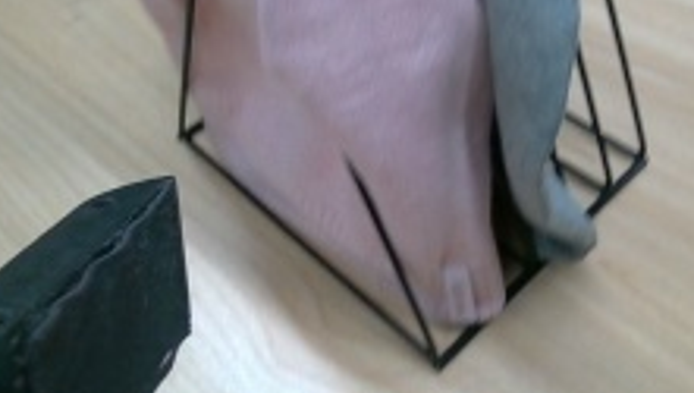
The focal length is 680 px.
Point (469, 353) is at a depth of 284 millimetres.
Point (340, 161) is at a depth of 265 millimetres.
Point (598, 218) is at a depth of 321 millimetres.
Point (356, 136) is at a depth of 226 millimetres.
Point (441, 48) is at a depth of 204 millimetres.
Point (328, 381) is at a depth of 282 millimetres.
